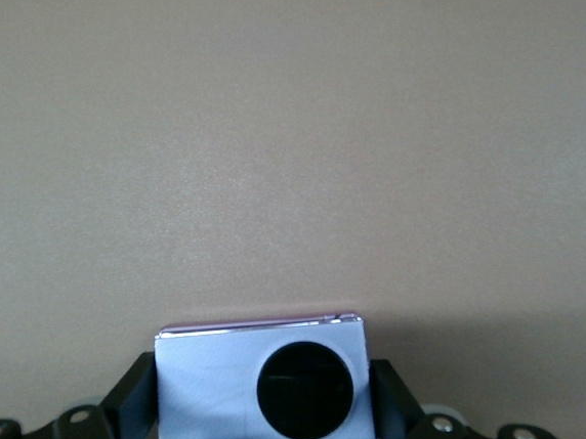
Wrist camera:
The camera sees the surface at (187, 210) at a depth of 16 cm.
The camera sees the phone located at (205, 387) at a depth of 14 cm.
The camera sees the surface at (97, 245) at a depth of 16 cm.
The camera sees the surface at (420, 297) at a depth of 15 cm.
